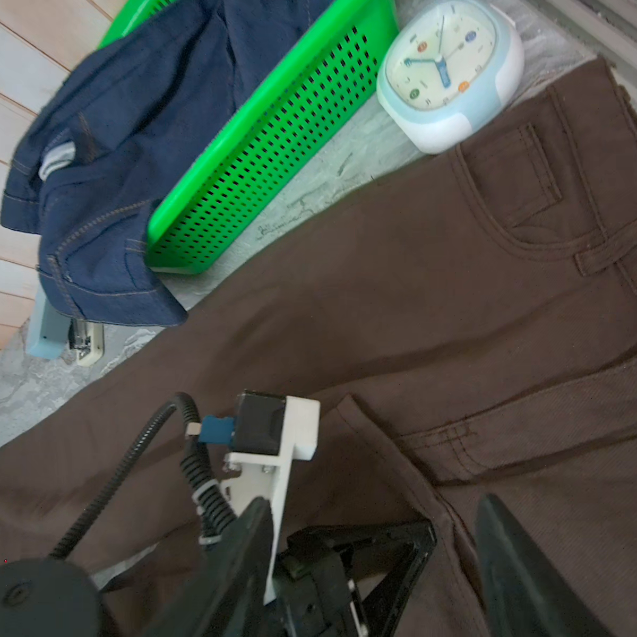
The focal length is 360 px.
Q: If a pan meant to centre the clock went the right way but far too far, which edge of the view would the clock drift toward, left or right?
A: left
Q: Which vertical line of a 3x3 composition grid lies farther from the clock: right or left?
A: left
